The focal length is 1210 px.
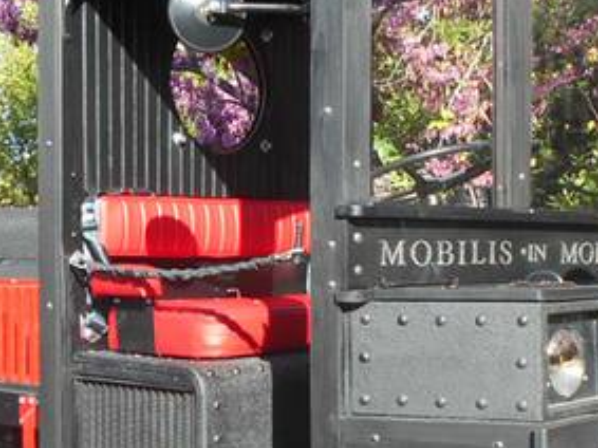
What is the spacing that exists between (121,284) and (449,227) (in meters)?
1.18

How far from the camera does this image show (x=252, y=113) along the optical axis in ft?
16.1

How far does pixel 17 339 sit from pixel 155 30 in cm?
121

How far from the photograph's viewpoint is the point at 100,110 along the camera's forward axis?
415cm

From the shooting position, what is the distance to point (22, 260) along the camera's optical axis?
4.73 meters

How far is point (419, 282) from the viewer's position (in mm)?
3248

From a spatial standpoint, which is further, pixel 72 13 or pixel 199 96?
pixel 199 96

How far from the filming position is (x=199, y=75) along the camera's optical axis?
5131 mm

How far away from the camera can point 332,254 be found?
10.1 ft

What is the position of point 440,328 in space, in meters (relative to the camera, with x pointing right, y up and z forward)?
(0.35, -0.26, 2.95)

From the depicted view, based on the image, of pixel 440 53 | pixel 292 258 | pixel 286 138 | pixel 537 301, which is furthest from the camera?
pixel 286 138

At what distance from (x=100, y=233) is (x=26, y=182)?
6174mm

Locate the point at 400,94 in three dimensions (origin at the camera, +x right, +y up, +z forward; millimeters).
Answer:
(341, 437, 4058)

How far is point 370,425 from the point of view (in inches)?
120

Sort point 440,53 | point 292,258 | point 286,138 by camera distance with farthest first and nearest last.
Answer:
point 286,138
point 440,53
point 292,258

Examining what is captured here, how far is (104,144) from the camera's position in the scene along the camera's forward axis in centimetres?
418

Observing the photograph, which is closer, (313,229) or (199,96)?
(313,229)

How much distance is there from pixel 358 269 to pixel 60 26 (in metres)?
1.44

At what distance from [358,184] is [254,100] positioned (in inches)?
73.8

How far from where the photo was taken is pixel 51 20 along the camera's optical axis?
12.9 feet

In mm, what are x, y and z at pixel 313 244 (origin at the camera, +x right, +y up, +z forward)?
(38, -52, 3135)

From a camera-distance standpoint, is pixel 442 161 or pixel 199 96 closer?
pixel 442 161

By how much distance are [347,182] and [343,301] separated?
0.30m
